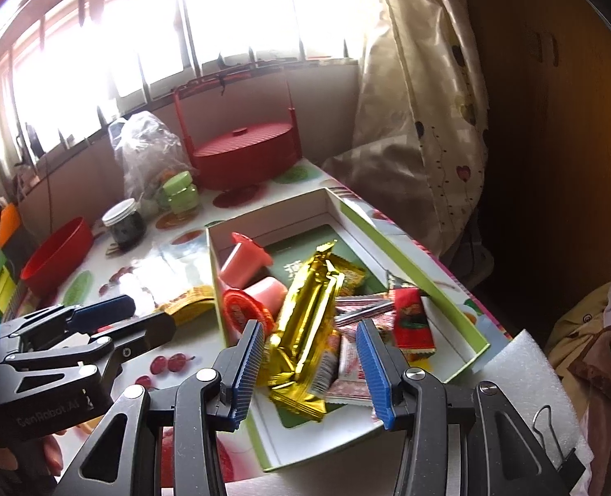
Input: please estimate depth for pixel (518, 310)
[millimeters] Reply in plain English.
Output: From the viewpoint of this photo, pixel (518, 310) is 631mm away.
Input: What's the range from the camera to pixel (426, 271), in millimeters? Reply in plain English.
Output: Seen from the camera, pixel (426, 271) lies at a depth of 217mm.
Input: dist pixel (426, 271) to pixel (152, 145), in millimeters? Reply in plain English.
Output: The distance separating pixel (426, 271) and pixel (152, 145) is roughly 501mm.
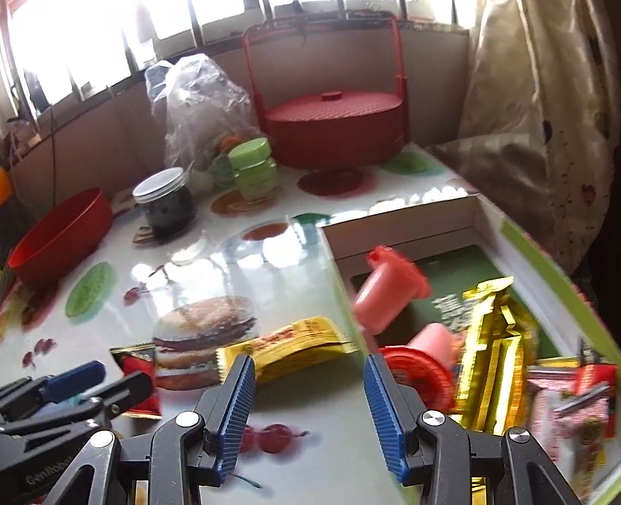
Input: please estimate depth for pixel (256, 288)
[millimeters] Reply in plain English.
Output: From the viewpoint of this photo, pixel (256, 288) is 238mm away.
Input: What's the range from the camera to pixel (352, 481), in millimeters? Reply in plain English.
Output: Seen from the camera, pixel (352, 481) lies at a depth of 117mm.
Input: dist pixel (469, 136) to pixel (167, 336), in millimeters? Reply in plain English.
Output: The distance separating pixel (469, 136) and pixel (167, 336) is roughly 662mm.
